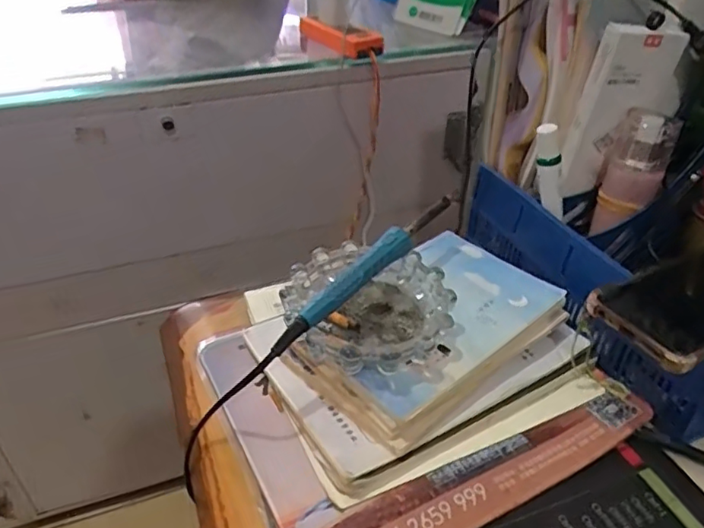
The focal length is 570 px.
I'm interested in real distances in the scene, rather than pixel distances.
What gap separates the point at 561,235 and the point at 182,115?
22.45 inches

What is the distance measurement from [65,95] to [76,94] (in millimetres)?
17

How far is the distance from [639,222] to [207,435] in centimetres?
42.2

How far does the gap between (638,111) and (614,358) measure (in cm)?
21.4

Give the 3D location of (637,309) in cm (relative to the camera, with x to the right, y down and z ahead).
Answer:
(33.8, 5.4, 67.8)

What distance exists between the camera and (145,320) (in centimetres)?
100.5

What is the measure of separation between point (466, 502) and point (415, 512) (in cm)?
3.7

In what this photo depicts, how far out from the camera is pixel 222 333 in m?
0.532

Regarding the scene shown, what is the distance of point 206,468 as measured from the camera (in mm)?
437

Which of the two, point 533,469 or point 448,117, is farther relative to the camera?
point 448,117

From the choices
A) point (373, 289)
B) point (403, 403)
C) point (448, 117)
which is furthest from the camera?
point (448, 117)

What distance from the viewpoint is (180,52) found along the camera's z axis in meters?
1.663

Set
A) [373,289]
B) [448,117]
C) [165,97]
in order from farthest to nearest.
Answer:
[448,117], [165,97], [373,289]

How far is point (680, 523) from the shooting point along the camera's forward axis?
15.17 inches

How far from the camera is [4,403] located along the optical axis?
3.305 feet

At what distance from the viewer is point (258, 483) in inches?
16.11

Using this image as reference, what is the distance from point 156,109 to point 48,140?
14.8 cm

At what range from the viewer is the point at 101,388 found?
1.078 meters

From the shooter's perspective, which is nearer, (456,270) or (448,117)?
(456,270)

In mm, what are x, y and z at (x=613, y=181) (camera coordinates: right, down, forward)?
(230, -72, 504)

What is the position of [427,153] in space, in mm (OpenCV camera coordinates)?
(136, -200, 1032)

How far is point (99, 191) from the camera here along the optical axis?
88.1cm

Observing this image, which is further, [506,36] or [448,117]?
[448,117]
